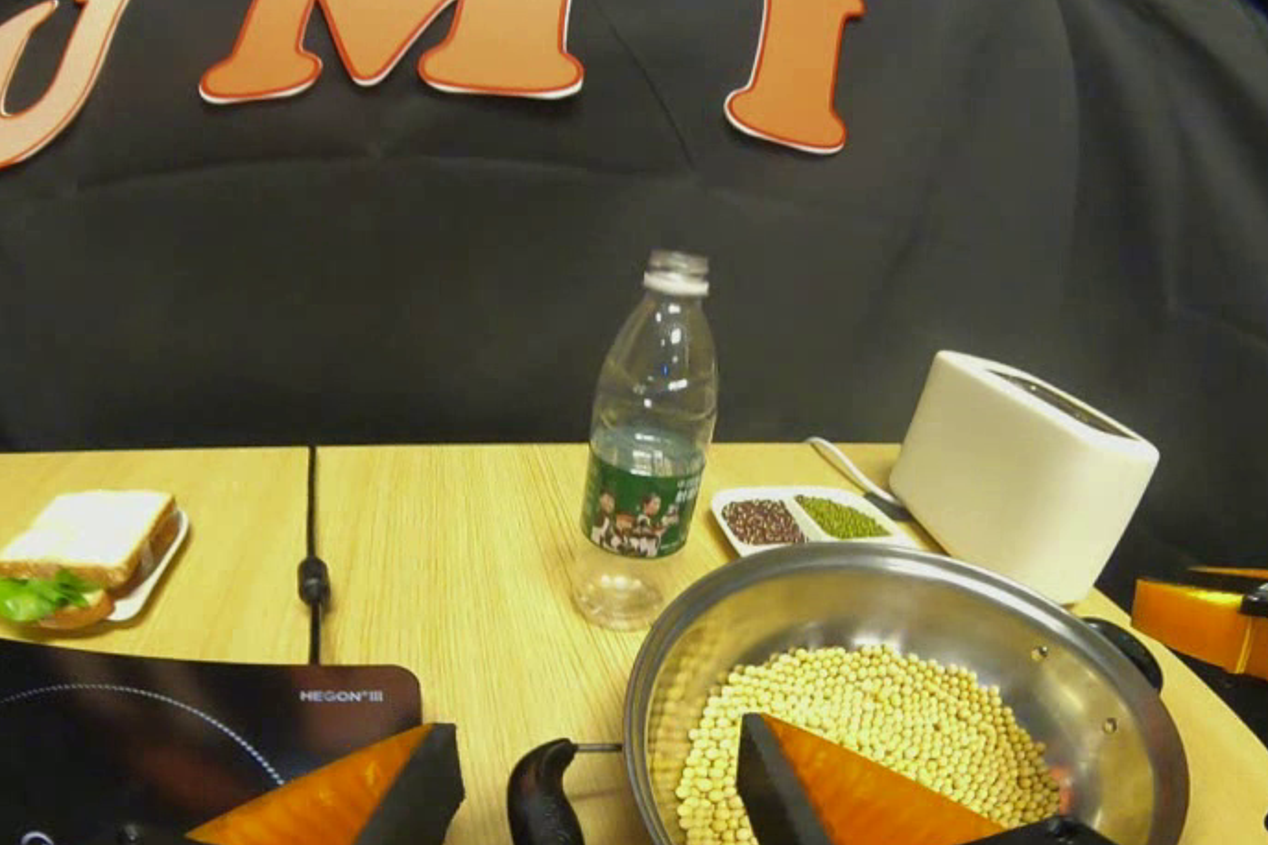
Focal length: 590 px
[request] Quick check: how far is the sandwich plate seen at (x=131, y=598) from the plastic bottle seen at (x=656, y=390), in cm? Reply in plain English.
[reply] My estimate is 32 centimeters.
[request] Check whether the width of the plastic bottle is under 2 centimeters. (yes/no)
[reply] No.
